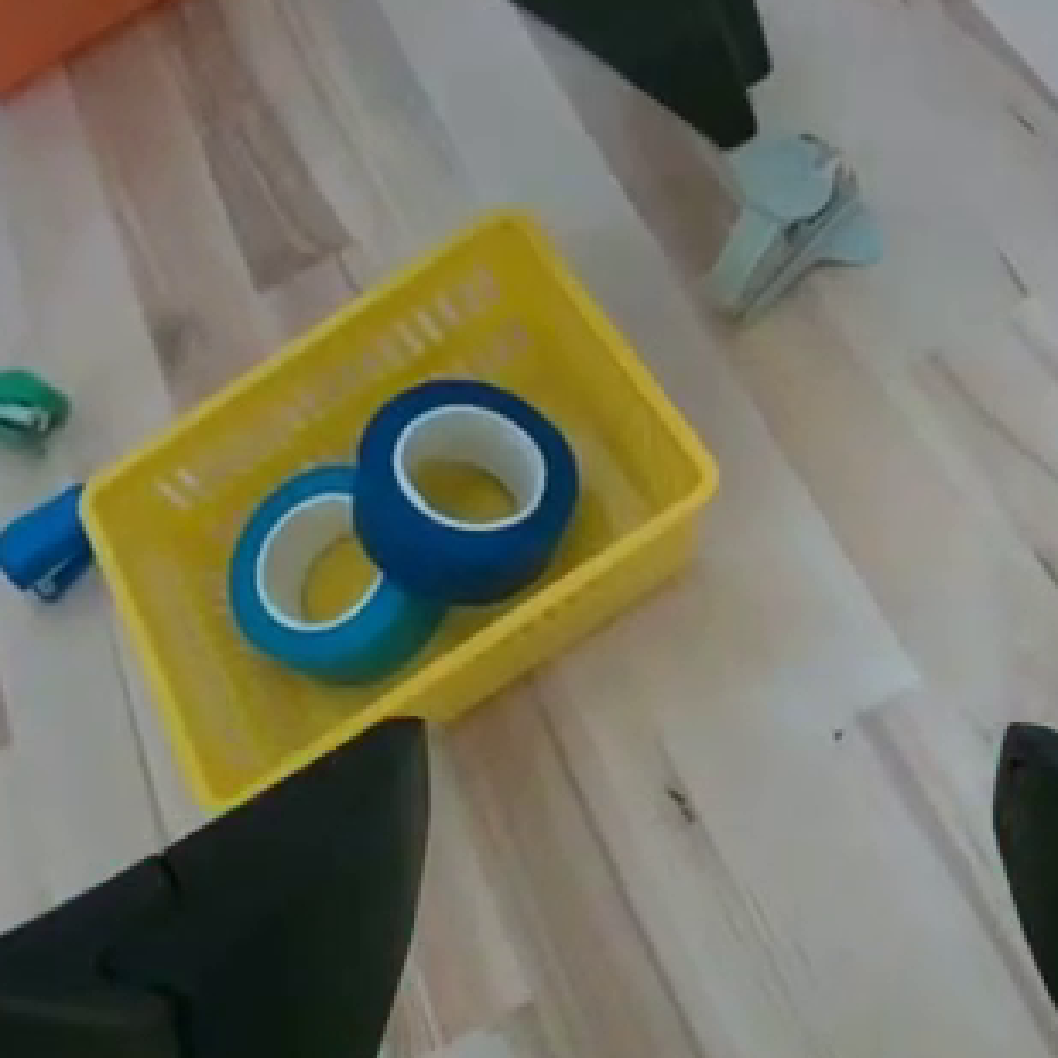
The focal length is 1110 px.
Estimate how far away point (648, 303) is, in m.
0.360
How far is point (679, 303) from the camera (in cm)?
35.7
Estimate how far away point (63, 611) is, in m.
0.375
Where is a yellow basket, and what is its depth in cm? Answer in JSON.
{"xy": [484, 313], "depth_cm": 33.4}
